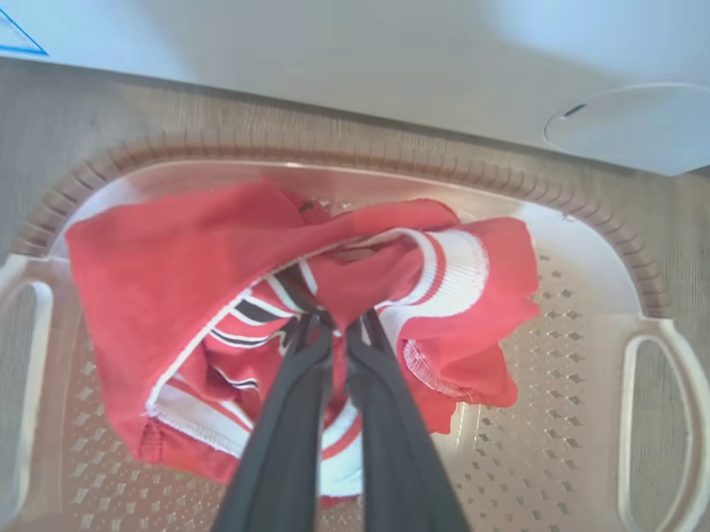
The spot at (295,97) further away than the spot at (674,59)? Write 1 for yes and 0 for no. 1
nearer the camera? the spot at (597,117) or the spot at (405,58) spot at (405,58)
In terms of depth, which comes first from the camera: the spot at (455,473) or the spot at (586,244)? spot at (586,244)
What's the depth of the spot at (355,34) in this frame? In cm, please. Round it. 19
